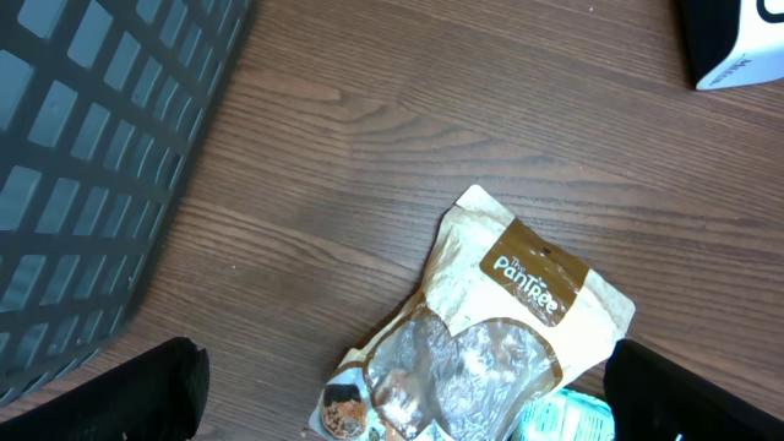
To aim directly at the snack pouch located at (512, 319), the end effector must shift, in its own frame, down.
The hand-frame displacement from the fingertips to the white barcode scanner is 25.4 centimeters right, 7.2 centimeters up and 25.8 centimeters forward.
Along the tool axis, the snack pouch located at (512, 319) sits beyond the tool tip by 15.5 centimeters.
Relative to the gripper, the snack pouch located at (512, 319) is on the right.
